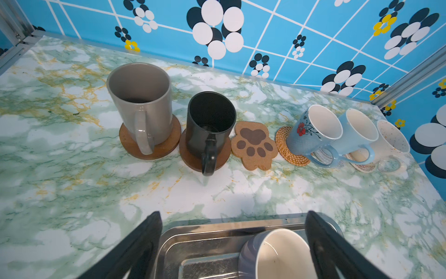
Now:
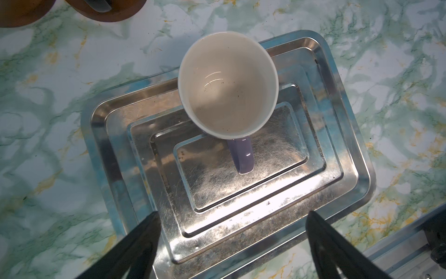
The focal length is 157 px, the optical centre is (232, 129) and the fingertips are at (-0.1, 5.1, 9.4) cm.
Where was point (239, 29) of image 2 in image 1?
[278, 200]
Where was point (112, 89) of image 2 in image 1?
[184, 224]
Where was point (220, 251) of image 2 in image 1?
out of view
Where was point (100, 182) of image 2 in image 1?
out of view
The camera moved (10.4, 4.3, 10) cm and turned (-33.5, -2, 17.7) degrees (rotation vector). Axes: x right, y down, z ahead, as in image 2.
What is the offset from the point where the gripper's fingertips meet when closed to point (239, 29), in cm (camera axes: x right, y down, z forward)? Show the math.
Match in image 1: (278, 200)
Lens distortion: small, but non-square pixels can throw off triangulation
Depth ≈ 23.1 cm
Right of the camera ≈ 1.0 cm
Down from the camera ≈ -13.7 cm
From the fingertips = (right, down, depth) - fingertips = (1.0, -13.7, 23.1) - (-0.1, 5.1, 9.4) = (1.1, -18.8, 13.7) cm
Is that point where the fingertips would close? no
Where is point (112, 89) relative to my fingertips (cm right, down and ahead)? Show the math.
Match in image 1: (184, 224)
Lens distortion: small
Corrected for the turn = (184, 224) rotated by (33.5, 2, -17.7) degrees = (210, 131)
Parallax in x = 210 - 112 = 98 px
Pixels from centre = 210 - 232 = -22 px
Depth = (focal length * move right - pixels from centre * move ahead) / parallax = (157 * 10.4 - (-22) * 10) / 98 = (1632.8 - (-220)) / 98 = 1852.8 / 98 = 18.9 cm
Right of the camera ≈ -14.6 cm
Down from the camera ≈ -4.5 cm
From the fingertips = (right, down, depth) - fingertips = (-14.6, -4.5, 18.9) - (-0.1, 5.1, 9.4) = (-14.5, -9.6, 9.5) cm
Is that point where the fingertips would close? no
